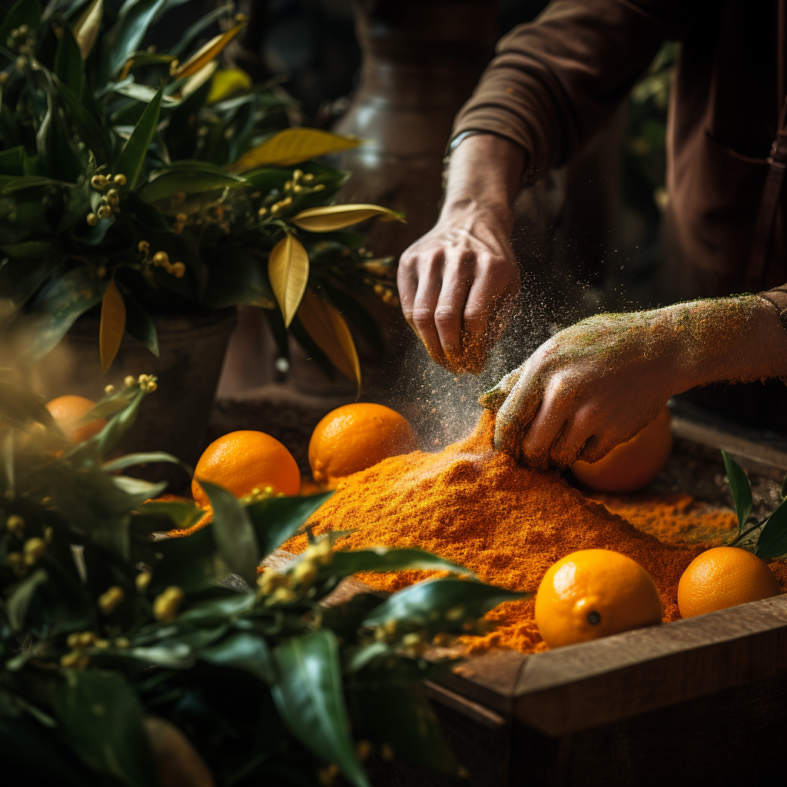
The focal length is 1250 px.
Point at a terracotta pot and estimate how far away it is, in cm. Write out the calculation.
Pixel: (172, 371)
Opposite edges: (40, 360), (214, 395)
Span in pixels = sqrt((214 - 40)**2 + (395 - 360)**2) = 177 px
True span ~ 13.9 cm
Distance from the camera = focal length * true span / span in pixels = 1250 * 13.9 / 177 = 98.2 cm
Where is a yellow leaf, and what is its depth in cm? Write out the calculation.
Pixel: (293, 149)
Opposite edges: (227, 167), (360, 139)
Span in pixels = sqrt((360 - 227)**2 + (167 - 139)**2) = 136 px
True span ~ 11.5 cm
Distance from the camera = focal length * true span / span in pixels = 1250 * 11.5 / 136 = 105.7 cm
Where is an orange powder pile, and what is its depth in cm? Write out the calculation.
Pixel: (489, 527)
Opposite edges: (329, 499), (685, 565)
Span in pixels = sqrt((685 - 329)**2 + (565 - 499)**2) = 362 px
True span ~ 23.8 cm
Distance from the camera = focal length * true span / span in pixels = 1250 * 23.8 / 362 = 82.2 cm
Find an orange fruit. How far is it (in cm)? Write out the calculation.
Pixel: (594, 598)
Opposite edges: (536, 609), (654, 586)
Span in pixels = sqrt((654 - 536)**2 + (609 - 586)**2) = 120 px
True span ~ 7.0 cm
Distance from the camera = focal length * true span / span in pixels = 1250 * 7.0 / 120 = 72.9 cm
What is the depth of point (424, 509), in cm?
81.2
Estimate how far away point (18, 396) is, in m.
0.719
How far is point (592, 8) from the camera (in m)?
1.116
